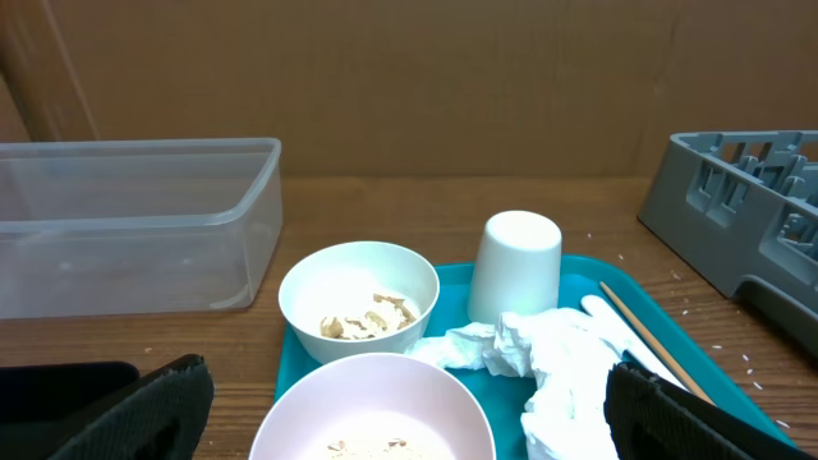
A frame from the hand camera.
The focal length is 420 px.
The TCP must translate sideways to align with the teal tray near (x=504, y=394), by 7 centimetres right.
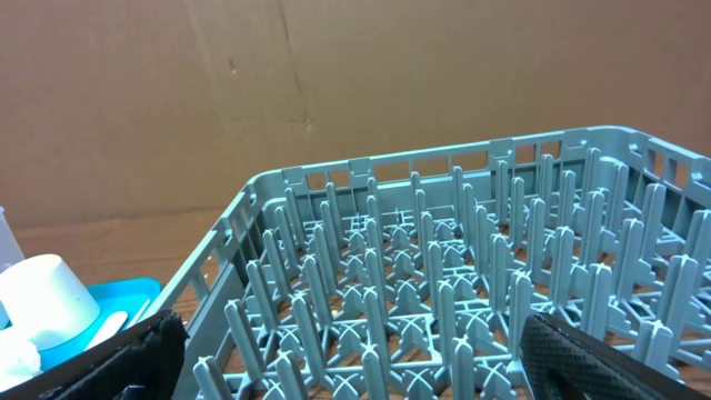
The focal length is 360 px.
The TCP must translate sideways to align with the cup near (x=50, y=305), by 33 centimetres left.
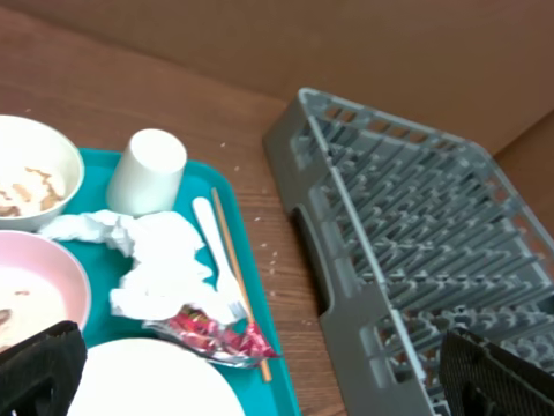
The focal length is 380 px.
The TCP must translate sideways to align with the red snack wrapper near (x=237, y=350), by 2 centimetres left.
